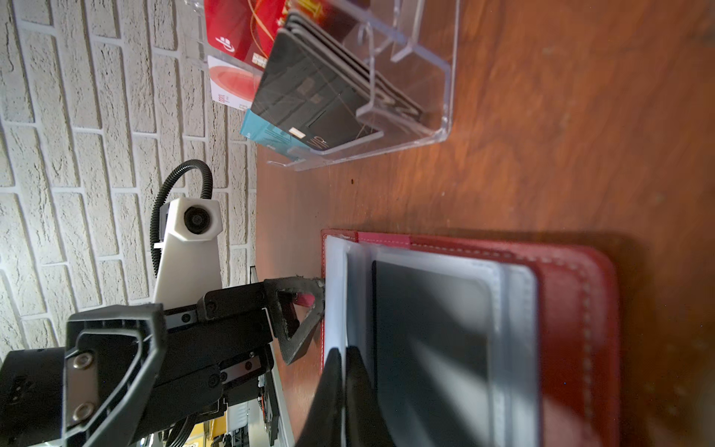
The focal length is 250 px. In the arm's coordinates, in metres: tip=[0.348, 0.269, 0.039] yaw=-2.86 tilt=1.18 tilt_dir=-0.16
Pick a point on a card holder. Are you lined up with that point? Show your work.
Card holder: pixel (572, 309)
Spot straight below the gripper: (397, 344)
Error right in the picture ≈ 0.055 m
Error up in the picture ≈ 0.033 m
Picture right, in the arm's axes = (cos(yaw), sin(yaw)) = (cos(-2.86), sin(-2.86)) = (-0.961, -0.278)
Picture up, in the arm's axes = (-sin(yaw), cos(yaw)) = (0.278, -0.961)
Move = error right × picture right + error up × picture up = 0.055 × (-0.961, -0.278) + 0.033 × (0.278, -0.961) = (-0.044, -0.047) m
New position = tip + move = (0.348, 0.269) + (-0.044, -0.047) = (0.304, 0.222) m
Distance to move = √((-0.044)² + (-0.047)²) = 0.064 m
Lined up (within 0.02 m)? 0.064 ≥ 0.02, so no
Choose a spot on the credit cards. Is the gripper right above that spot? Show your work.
Credit cards: pixel (429, 348)
Spot straight below the gripper: (397, 344)
Error right in the picture ≈ 0.017 m
Error up in the picture ≈ 0.005 m
Picture right, in the arm's axes = (cos(yaw), sin(yaw)) = (cos(-2.86), sin(-2.86)) = (-0.961, -0.278)
Picture up, in the arm's axes = (-sin(yaw), cos(yaw)) = (0.278, -0.961)
Move = error right × picture right + error up × picture up = 0.017 × (-0.961, -0.278) + 0.005 × (0.278, -0.961) = (-0.015, -0.010) m
New position = tip + move = (0.348, 0.269) + (-0.015, -0.010) = (0.333, 0.259) m
Distance to move = √((-0.015)² + (-0.010)²) = 0.018 m
Lined up (within 0.02 m)? 0.018 < 0.02, so yes
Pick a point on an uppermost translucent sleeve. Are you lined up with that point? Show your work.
Uppermost translucent sleeve: pixel (439, 328)
Spot straight below the gripper: (397, 344)
Error right in the picture ≈ 0.021 m
Error up in the picture ≈ 0.015 m
Picture right, in the arm's axes = (cos(yaw), sin(yaw)) = (cos(-2.86), sin(-2.86)) = (-0.961, -0.278)
Picture up, in the arm's axes = (-sin(yaw), cos(yaw)) = (0.278, -0.961)
Move = error right × picture right + error up × picture up = 0.021 × (-0.961, -0.278) + 0.015 × (0.278, -0.961) = (-0.016, -0.020) m
New position = tip + move = (0.348, 0.269) + (-0.016, -0.020) = (0.332, 0.249) m
Distance to move = √((-0.016)² + (-0.020)²) = 0.026 m
Lined up (within 0.02 m)? 0.026 ≥ 0.02, so no
